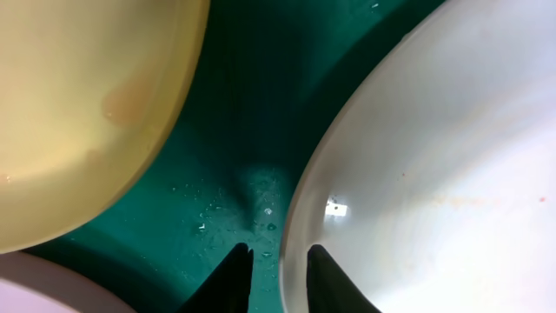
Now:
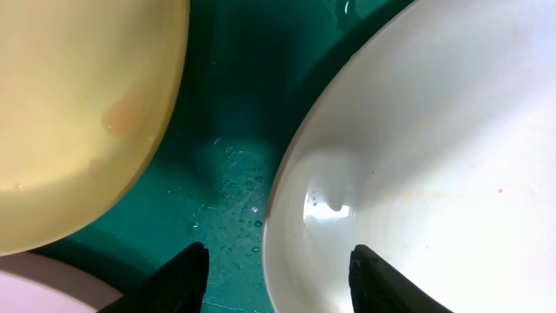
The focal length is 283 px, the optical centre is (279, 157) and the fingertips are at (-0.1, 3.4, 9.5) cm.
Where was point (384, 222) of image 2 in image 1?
[411, 228]
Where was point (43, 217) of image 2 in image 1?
[35, 215]
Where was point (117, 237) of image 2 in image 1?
[117, 238]
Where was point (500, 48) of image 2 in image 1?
out of view
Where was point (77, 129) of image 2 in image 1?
[73, 117]
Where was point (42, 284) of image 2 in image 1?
[33, 290]
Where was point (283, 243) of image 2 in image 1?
[300, 249]
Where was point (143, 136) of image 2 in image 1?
[149, 127]
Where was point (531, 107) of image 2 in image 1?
out of view
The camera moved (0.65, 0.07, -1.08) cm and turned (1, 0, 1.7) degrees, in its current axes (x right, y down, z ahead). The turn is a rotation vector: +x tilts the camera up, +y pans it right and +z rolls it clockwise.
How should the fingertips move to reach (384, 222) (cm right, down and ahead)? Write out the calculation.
Same point in image 1: (411, 228)
Lens distortion: small
Without the rotation = (411, 228) rotated by (-1, 0, -1.7) degrees = (414, 229)
Disparity in x = 414 - 384 = 30 px
Pixels from centre = 414 - 279 = 135 px
Depth = (focal length * move right - pixels from centre * move ahead) / disparity = (283 * 0.65 - 135 * (-1.08)) / 30 = (183.95 - (-145.8)) / 30 = 329.75 / 30 = 11.0 cm
Right of the camera = (x - centre x) * depth / focal length = (384 - 279) * 11.0 / 283 = 4.1 cm
Down from the camera = (y - centre y) * depth / focal length = (222 - 157) * 11.0 / 283 = 2.5 cm
From the fingertips = (right, down, depth) - fingertips = (4.1, 2.5, 11.0) - (-0.1, 3.4, 9.5) = (4.2, -0.9, 1.5) cm
Between the fingers? no
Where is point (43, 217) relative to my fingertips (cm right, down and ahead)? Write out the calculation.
Same point in image 1: (35, 215)
Lens distortion: small
Without the rotation = (35, 215) rotated by (-1, 0, -1.7) degrees = (36, 227)
Disparity in y = 227 - 217 = 10 px
Pixels from centre = 227 - 157 = 70 px
Depth = (focal length * move down - pixels from centre * move ahead) / disparity = (283 * 0.07 - 70 * (-1.08)) / 10 = (19.81 - (-75.6)) / 10 = 95.41 / 10 = 9.5 cm
Right of the camera ≈ -8.1 cm
Down from the camera ≈ 2.1 cm
From the fingertips = (right, down, depth) - fingertips = (-8.1, 2.1, 9.5) - (-0.1, 3.4, 9.5) = (-8.0, -1.3, 0.0) cm
Between the fingers? no
